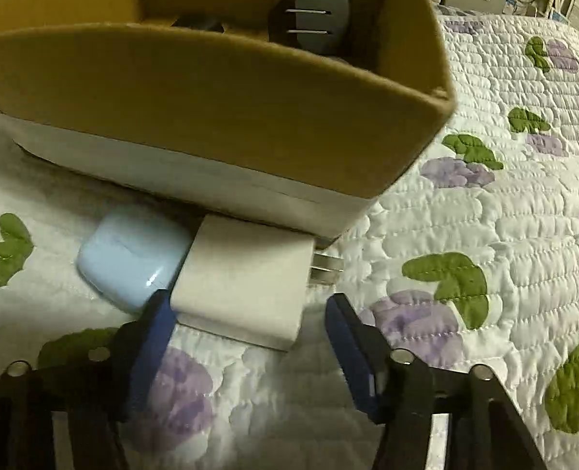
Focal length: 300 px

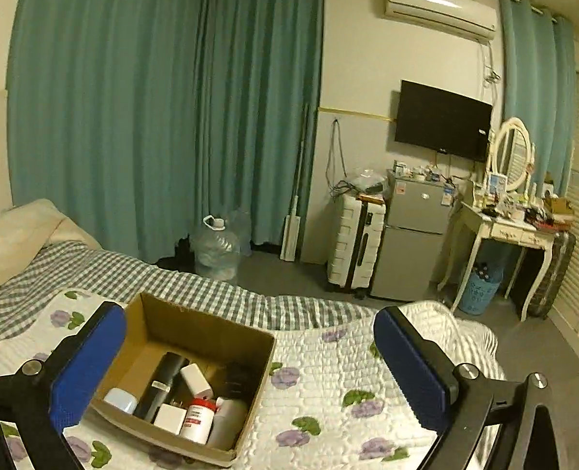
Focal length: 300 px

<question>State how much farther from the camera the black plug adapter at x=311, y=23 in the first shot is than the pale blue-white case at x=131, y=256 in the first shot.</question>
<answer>The extra depth of the black plug adapter at x=311, y=23 in the first shot over the pale blue-white case at x=131, y=256 in the first shot is 2.1 centimeters.</answer>
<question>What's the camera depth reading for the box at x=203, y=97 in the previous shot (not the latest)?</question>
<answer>The camera sees the box at x=203, y=97 in the previous shot (not the latest) at a depth of 6.4 centimeters.</answer>
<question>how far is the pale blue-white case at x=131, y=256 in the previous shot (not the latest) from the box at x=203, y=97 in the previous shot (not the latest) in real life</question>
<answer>The estimated distance from the pale blue-white case at x=131, y=256 in the previous shot (not the latest) to the box at x=203, y=97 in the previous shot (not the latest) is 8.0 centimeters.</answer>
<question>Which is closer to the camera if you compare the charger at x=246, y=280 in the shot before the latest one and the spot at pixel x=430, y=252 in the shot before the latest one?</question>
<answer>Between the charger at x=246, y=280 in the shot before the latest one and the spot at pixel x=430, y=252 in the shot before the latest one, the one more in the foreground is the charger at x=246, y=280 in the shot before the latest one.</answer>
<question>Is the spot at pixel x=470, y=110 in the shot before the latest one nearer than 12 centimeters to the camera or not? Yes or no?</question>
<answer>no</answer>
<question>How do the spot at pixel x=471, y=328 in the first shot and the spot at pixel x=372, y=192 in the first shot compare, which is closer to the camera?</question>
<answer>The spot at pixel x=471, y=328 in the first shot and the spot at pixel x=372, y=192 in the first shot differ in depth, and the closer of them is the spot at pixel x=372, y=192 in the first shot.</answer>
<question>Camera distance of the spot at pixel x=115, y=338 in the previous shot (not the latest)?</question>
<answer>The estimated depth of the spot at pixel x=115, y=338 in the previous shot (not the latest) from the camera is 7.6 centimeters.</answer>
